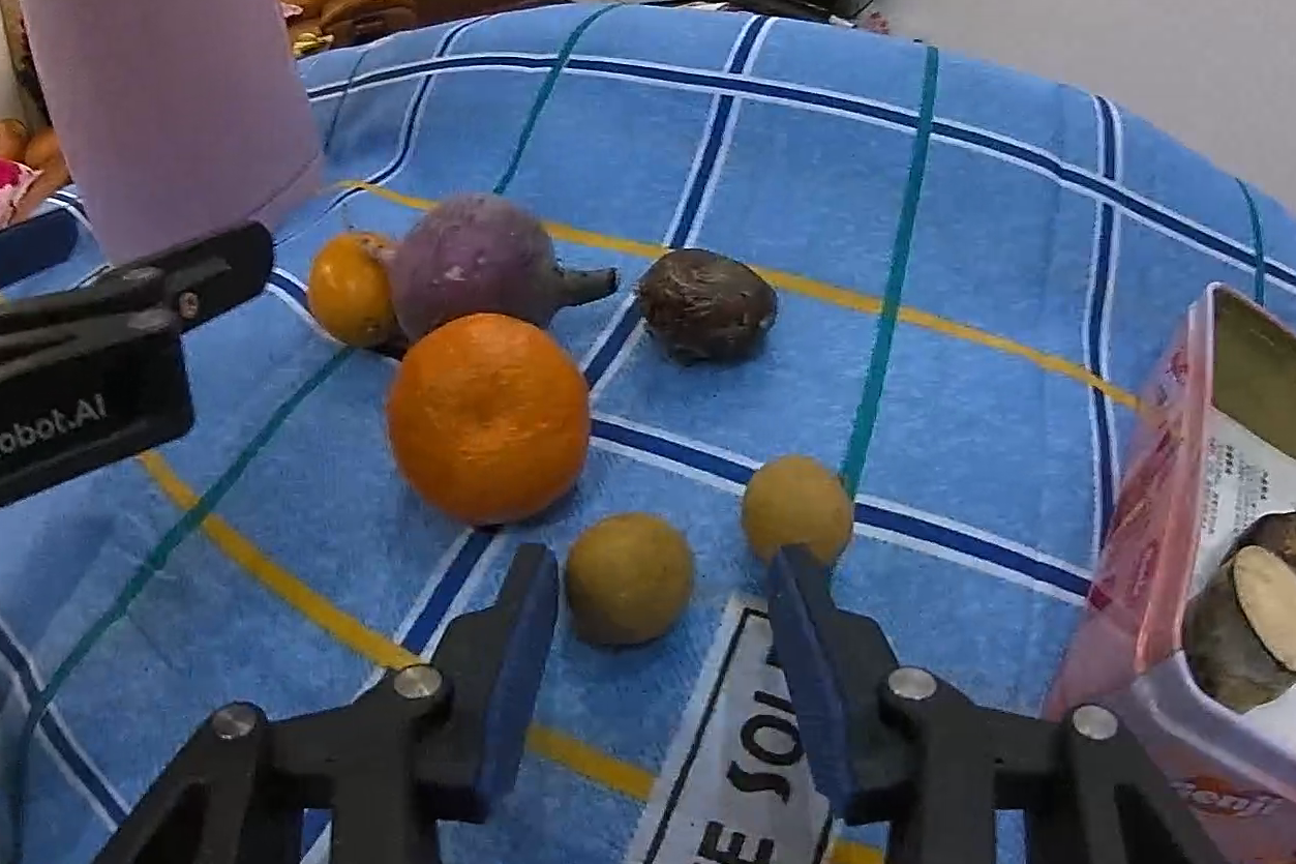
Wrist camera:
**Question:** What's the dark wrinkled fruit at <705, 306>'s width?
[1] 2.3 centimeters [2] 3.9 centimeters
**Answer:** 2

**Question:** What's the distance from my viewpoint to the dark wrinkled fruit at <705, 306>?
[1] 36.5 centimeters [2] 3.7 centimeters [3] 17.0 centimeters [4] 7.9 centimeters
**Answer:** 3

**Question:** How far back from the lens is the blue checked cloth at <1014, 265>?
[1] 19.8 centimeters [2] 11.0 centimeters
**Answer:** 1

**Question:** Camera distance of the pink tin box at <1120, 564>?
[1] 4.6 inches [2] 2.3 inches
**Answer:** 1

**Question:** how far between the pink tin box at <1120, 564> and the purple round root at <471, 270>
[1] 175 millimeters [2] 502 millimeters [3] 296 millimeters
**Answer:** 1

